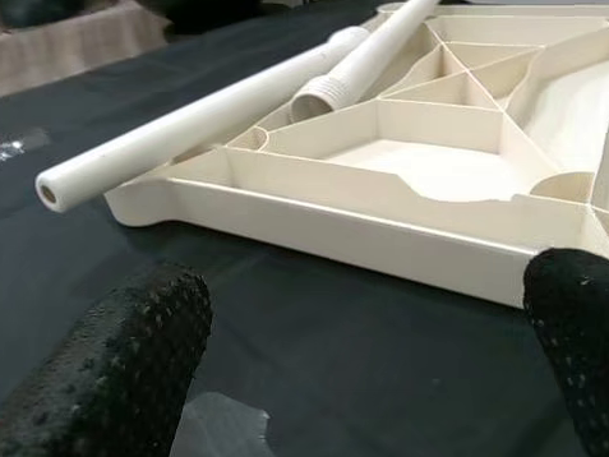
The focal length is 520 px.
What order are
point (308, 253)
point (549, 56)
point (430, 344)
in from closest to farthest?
point (430, 344) < point (308, 253) < point (549, 56)

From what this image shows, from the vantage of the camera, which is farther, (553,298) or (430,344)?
(430,344)

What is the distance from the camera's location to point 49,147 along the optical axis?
1.597 feet

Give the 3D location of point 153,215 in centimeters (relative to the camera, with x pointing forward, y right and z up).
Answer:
(32.7, -9.2, 0.8)

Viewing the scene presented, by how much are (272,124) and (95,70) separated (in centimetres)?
44.0

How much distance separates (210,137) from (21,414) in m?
0.306

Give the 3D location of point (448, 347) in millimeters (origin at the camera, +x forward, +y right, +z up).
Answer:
(224, 64, -52)

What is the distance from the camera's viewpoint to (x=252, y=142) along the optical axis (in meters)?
0.353

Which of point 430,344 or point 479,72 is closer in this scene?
point 430,344

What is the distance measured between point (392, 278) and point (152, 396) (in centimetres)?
20.3

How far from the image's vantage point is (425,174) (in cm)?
33.2

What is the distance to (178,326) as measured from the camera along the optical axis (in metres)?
0.086

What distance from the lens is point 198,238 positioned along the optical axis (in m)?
0.323

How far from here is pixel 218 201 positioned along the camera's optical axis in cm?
29.6

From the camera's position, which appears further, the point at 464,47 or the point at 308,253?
the point at 464,47

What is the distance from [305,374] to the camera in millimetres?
224

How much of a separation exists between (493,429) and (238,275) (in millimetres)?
154

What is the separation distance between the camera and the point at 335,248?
268mm

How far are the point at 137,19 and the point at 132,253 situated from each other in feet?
3.144

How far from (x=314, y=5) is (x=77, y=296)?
28.74 inches

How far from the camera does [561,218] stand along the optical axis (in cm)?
22.2

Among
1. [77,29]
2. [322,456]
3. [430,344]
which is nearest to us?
[322,456]

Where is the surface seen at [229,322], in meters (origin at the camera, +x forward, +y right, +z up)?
(0.258, -0.037, -0.046)
